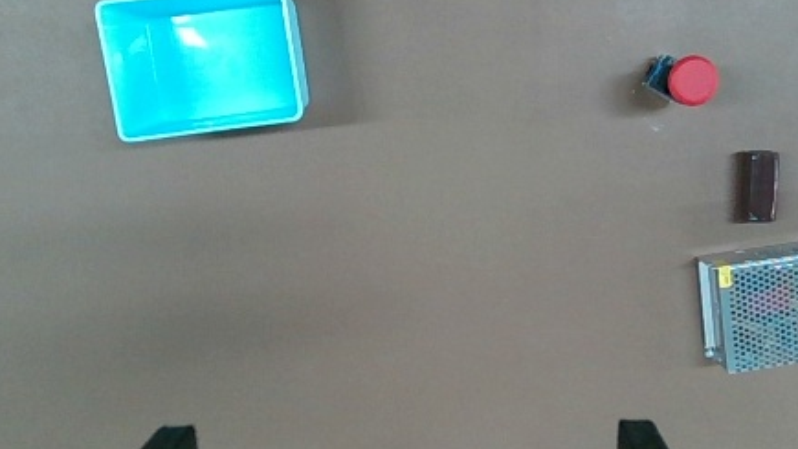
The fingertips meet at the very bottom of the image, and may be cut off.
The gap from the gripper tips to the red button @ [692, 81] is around 43.8 cm.
